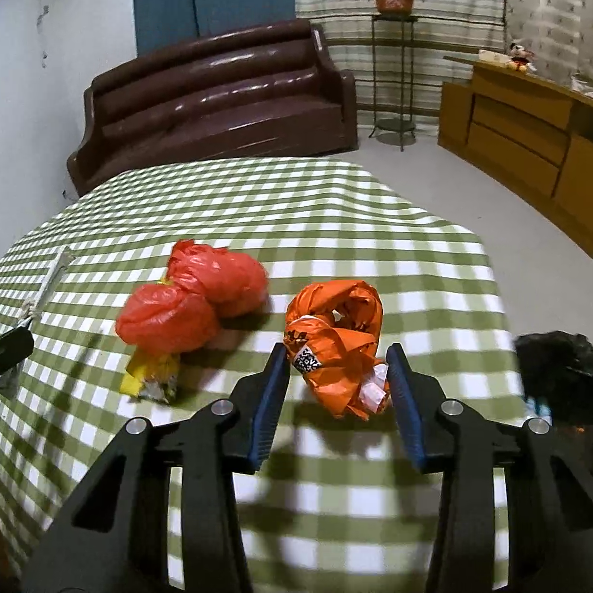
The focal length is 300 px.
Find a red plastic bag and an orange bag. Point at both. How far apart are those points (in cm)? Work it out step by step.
Red plastic bag: pixel (161, 318), depth ≈ 12.2 cm
Orange bag: pixel (334, 355), depth ≈ 9.7 cm
Difference across the image ≈ 8.3 cm
Depth difference = 12.2 - 9.7 = 2.5 cm
Straight-line distance = √(difference across the image² + depth difference²) = √(8.3² + 2.5²) = 8.7 cm
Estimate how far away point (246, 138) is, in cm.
148.4
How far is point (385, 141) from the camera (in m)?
1.882
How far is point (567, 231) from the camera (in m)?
1.094
